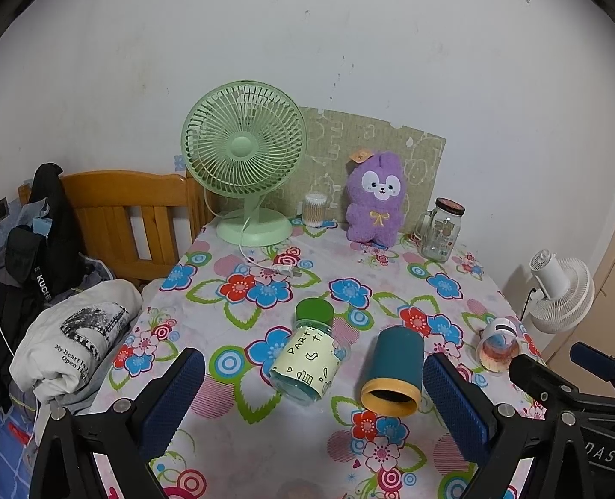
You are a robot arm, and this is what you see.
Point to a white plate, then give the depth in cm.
not found
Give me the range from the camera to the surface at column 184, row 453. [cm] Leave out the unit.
18
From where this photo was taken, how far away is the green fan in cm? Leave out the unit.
41
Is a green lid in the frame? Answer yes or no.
yes
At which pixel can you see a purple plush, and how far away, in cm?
column 376, row 197, 56 centimeters
